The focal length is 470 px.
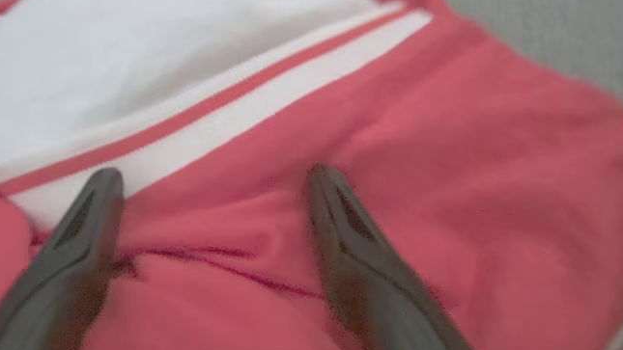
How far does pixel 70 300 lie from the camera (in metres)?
0.070

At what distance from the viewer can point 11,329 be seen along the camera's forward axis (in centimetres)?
6.1

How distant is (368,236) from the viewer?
0.292 feet

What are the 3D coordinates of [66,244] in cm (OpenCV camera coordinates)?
(-4.2, 1.2, 7.7)

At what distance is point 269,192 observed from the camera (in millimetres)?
104

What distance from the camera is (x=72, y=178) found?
0.325 feet

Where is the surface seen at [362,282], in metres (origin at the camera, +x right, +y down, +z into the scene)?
(0.008, 0.018, 0.083)

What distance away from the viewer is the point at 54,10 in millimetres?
117

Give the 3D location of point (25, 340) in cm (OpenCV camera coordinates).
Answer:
(-3.9, 2.4, 6.1)

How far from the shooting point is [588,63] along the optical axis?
203mm

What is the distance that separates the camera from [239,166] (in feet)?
0.339

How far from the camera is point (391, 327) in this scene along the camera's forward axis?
75mm
